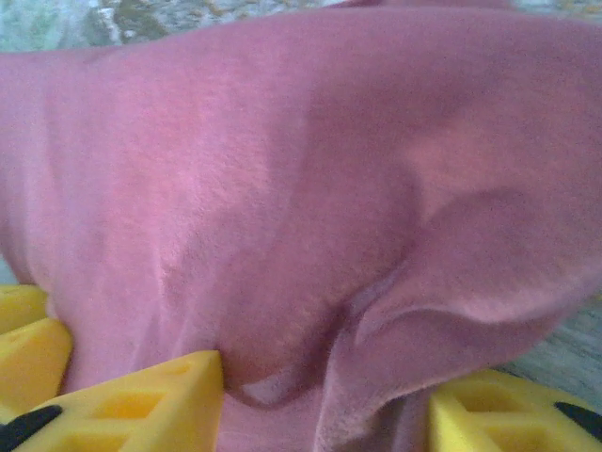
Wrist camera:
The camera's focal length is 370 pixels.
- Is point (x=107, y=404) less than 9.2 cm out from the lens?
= Yes
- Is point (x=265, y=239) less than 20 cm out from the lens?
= Yes
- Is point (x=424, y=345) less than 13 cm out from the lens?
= Yes
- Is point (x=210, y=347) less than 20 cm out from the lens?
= Yes
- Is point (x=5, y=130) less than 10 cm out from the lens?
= No
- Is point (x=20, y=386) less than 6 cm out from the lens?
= No
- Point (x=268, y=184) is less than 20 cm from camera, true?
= Yes
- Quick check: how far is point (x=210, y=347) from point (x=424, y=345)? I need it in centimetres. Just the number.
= 6.0
